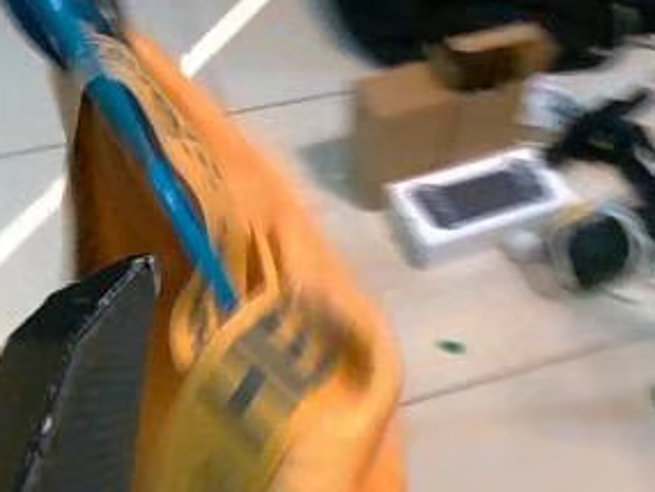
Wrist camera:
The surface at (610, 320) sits one thousand one hundred sixty-three millimetres from the camera.
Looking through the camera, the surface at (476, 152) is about one thousand two hundred fifty-one millimetres away.
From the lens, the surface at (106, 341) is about ninety-four millimetres away.
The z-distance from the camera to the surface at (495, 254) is one thousand two hundred twenty-two millimetres.
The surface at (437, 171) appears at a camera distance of one thousand two hundred forty-four millimetres.
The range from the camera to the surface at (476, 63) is one thousand one hundred forty-seven millimetres.
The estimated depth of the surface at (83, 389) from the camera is eighty-seven millimetres.
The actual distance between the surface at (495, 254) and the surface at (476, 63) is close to two hundred fifty-three millimetres.
